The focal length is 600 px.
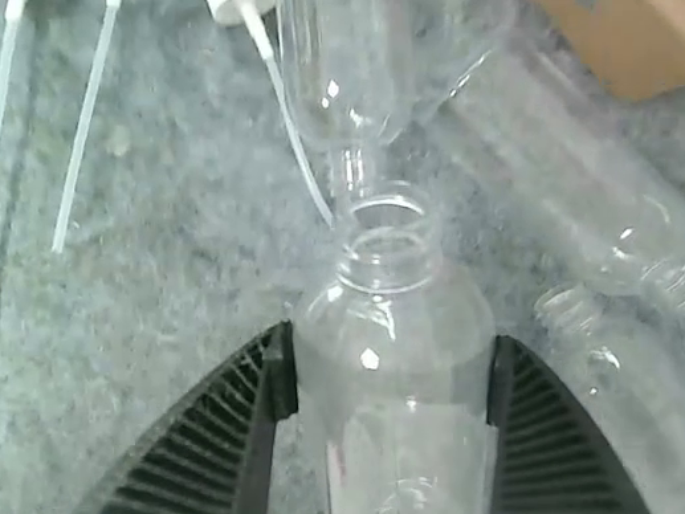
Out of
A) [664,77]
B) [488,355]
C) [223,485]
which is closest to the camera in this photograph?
[223,485]

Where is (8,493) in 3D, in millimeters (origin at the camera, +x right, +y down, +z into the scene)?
(-116, 83, 217)

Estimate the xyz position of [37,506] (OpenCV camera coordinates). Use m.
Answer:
(-0.107, 0.088, 0.217)

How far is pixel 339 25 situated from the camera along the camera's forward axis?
0.647 ft

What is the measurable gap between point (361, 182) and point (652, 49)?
10.1 cm

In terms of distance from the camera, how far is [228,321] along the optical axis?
21.5cm

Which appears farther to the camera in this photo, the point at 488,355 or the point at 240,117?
the point at 240,117

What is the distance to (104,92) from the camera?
0.21m

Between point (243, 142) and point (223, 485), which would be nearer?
point (223, 485)

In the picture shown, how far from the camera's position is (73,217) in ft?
0.70

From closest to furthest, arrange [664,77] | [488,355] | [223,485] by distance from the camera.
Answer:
[223,485] < [488,355] < [664,77]

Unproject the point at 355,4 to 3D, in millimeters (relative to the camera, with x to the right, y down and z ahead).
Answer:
(4, -83, 197)

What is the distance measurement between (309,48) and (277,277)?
0.260 feet

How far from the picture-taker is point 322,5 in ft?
0.65

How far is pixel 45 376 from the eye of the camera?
0.21 meters

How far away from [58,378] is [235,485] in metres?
0.15

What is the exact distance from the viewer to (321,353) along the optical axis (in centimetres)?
13.0

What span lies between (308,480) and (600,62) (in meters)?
0.18

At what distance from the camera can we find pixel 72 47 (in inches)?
8.22

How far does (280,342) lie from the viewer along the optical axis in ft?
0.43

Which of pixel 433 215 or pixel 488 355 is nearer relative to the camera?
pixel 488 355

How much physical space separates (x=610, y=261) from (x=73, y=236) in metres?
0.19

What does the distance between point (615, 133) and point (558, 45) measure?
0.127 feet
